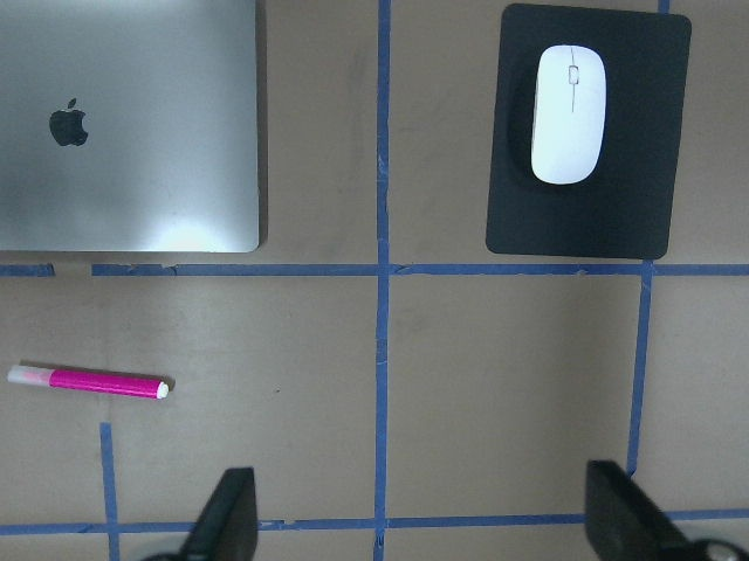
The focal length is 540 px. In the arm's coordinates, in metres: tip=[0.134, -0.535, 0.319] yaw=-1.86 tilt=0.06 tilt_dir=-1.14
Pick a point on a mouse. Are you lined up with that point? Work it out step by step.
Mouse: at (570, 81)
Where the gripper would land: (375, 319)
Offset right in the image ≈ 0.162 m
Offset up in the image ≈ 0.196 m
Image right, in the arm's axes = (cos(yaw), sin(yaw)) = (cos(-1.86), sin(-1.86)) = (-0.285, -0.958)
Image up, in the arm's axes = (-sin(yaw), cos(yaw)) = (0.958, -0.285)
Move = offset right × image right + offset up × image up = 0.162 × (-0.285, -0.958) + 0.196 × (0.958, -0.285) = (0.142, -0.211) m
Target = tip + move = (0.134, -0.535) + (0.142, -0.211) = (0.276, -0.746) m
Length of the move = √(0.142² + (-0.211)²) = 0.254 m
Lined up (within 0.02 m)? 0.254 ≥ 0.02, so no
